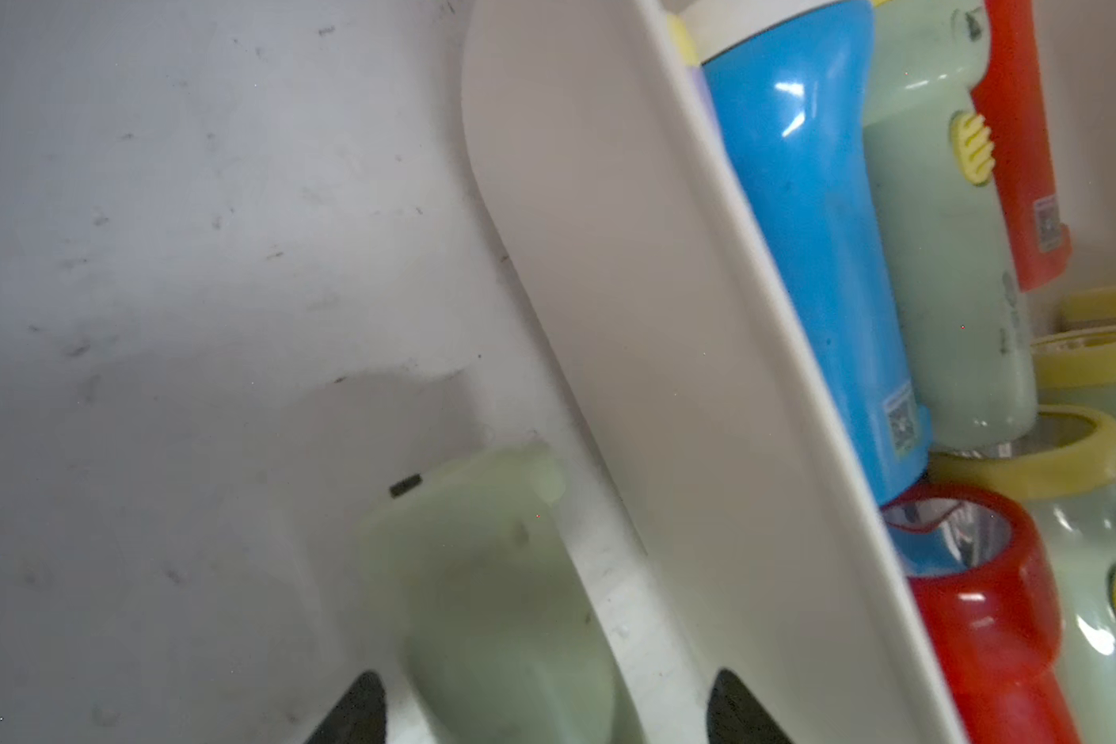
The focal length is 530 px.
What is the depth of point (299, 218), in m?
0.113
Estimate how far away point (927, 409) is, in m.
0.142
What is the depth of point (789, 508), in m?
0.070
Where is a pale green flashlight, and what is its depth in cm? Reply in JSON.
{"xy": [508, 666], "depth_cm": 8.8}
